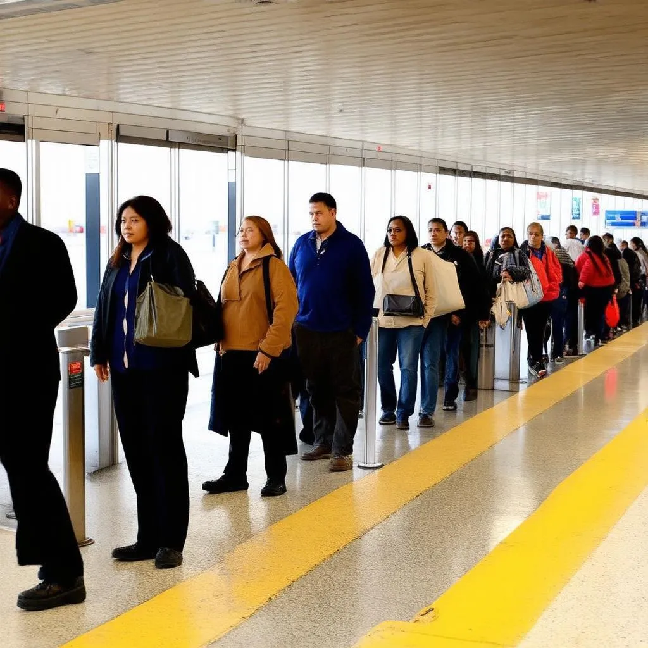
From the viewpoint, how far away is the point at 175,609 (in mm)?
3758

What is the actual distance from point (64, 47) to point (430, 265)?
332 centimetres

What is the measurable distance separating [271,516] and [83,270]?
23.1 ft

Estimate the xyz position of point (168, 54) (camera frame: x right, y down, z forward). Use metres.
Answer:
(-1.24, -2.15, 7.26)

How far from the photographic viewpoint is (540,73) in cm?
790

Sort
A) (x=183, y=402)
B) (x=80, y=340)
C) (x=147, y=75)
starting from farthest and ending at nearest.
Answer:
(x=147, y=75), (x=80, y=340), (x=183, y=402)

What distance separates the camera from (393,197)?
16.6m

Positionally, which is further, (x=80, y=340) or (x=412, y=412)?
(x=412, y=412)

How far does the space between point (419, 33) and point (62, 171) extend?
18.1 ft

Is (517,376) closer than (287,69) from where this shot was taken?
No

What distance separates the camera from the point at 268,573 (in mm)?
4215

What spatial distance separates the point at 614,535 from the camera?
4238 mm

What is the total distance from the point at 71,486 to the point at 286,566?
3.70ft

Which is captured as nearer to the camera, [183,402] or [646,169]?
[183,402]

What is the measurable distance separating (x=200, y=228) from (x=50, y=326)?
922 cm

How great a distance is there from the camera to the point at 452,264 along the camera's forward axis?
25.8ft

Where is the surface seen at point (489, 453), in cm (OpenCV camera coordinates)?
(122, 95, 667)

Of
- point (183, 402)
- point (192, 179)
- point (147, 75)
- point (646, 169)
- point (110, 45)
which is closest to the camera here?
point (183, 402)

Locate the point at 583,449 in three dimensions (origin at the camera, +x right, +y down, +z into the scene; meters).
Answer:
(1.94, 0.94, 6.82)

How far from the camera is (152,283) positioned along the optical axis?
412 centimetres

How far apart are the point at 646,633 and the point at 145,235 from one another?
2684 mm

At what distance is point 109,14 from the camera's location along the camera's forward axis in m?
5.85

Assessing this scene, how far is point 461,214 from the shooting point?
19.5 m
